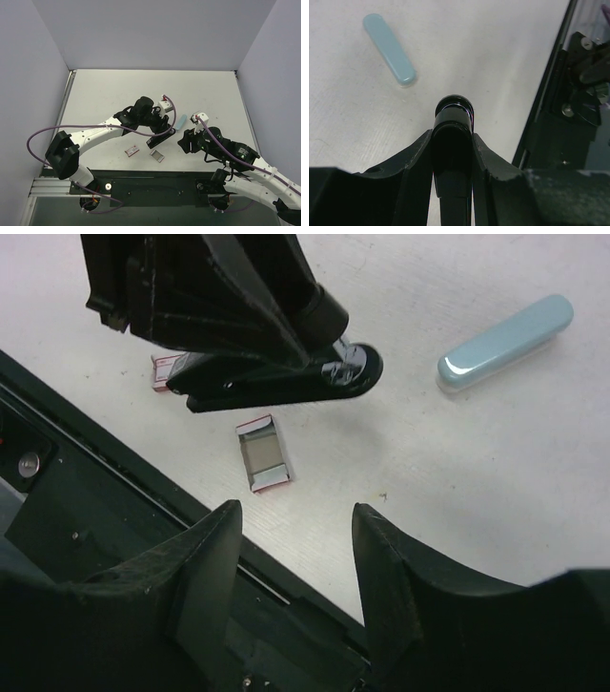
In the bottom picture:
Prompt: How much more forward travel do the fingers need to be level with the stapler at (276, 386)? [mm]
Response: around 103 mm

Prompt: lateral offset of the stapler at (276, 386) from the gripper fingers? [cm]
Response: left 1.3 cm

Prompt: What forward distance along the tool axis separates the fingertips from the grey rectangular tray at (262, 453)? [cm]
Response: around 16.3 cm

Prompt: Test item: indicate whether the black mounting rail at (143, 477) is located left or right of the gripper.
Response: left

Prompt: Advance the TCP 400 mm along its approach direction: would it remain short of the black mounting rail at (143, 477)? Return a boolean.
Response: false

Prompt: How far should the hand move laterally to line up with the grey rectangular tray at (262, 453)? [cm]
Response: left 3.7 cm

